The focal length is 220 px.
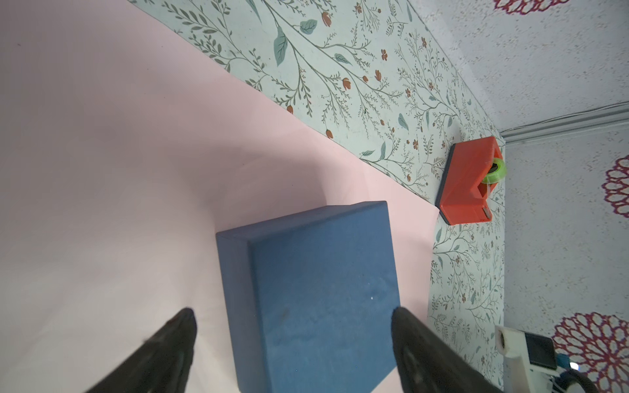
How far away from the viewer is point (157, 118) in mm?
164

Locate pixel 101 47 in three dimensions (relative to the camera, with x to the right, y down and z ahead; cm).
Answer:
(-13.1, -9.3, 14.7)

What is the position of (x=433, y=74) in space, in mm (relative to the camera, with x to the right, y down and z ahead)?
(268, -219, 427)

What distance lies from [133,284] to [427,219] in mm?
408

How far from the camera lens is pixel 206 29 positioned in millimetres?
187

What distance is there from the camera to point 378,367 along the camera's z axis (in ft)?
0.584

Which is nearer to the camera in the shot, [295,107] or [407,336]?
[407,336]

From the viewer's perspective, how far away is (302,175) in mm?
234

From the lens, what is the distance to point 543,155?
25.45 inches

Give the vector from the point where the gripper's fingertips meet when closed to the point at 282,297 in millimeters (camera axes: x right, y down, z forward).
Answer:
(-7, 8, 39)

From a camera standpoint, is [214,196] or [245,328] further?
[214,196]

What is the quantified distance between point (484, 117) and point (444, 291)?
46.3cm

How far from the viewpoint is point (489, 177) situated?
38.1cm

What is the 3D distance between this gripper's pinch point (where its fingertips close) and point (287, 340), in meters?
0.051

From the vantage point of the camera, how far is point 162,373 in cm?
6.6

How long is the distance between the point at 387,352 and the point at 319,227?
4.91 inches

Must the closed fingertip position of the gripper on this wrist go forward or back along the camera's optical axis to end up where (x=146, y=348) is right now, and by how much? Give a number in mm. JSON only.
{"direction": "back", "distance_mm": 30}

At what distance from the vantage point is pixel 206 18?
0.188 metres

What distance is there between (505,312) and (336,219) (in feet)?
2.549

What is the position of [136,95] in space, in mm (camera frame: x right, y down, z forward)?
(-114, -66, 157)

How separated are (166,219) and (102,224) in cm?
3.6

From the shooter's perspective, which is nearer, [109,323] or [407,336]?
[407,336]

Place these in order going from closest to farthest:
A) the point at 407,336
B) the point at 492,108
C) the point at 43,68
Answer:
the point at 407,336, the point at 43,68, the point at 492,108

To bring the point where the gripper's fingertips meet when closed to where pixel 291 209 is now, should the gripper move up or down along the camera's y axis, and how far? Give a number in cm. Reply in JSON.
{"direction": "up", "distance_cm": 3.6}

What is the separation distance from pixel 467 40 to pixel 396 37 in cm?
26.1

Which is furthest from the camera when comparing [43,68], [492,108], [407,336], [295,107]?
[492,108]

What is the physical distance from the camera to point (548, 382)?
255 millimetres
